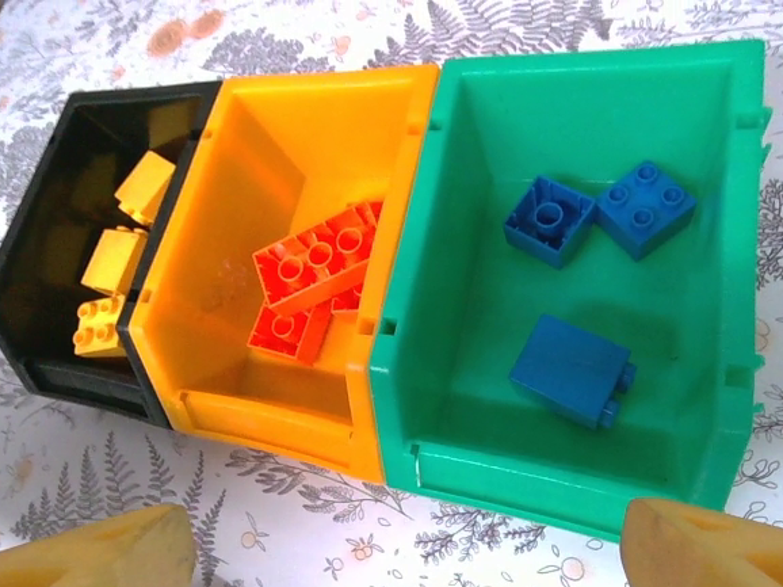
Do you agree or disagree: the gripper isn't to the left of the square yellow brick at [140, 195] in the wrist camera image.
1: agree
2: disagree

1: agree

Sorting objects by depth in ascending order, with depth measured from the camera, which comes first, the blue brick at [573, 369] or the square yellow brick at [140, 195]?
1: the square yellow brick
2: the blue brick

2: the blue brick

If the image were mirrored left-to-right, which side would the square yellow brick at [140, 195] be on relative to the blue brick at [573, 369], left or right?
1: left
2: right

2: right

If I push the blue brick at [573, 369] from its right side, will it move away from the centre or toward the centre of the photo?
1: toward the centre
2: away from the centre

1: toward the centre

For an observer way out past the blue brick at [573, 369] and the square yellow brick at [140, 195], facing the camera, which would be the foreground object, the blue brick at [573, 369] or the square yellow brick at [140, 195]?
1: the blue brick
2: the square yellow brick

2: the square yellow brick

